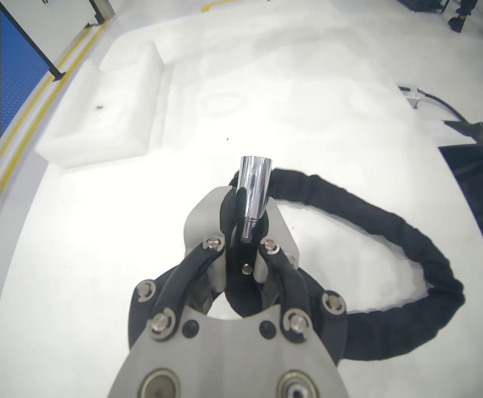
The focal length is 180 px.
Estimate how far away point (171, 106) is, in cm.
31.6
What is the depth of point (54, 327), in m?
0.189
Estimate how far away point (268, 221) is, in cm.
10.5
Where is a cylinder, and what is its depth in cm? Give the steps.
Pixel: (255, 169)
Edges: (246, 243), (256, 156)
Apparent size = √((256 - 246)² + (243 - 156)²) = 88 px
True size ≈ 5.2 cm
Depth = focal length × true size / apparent size = 180 × 5.2 / 88 = 10.6 cm
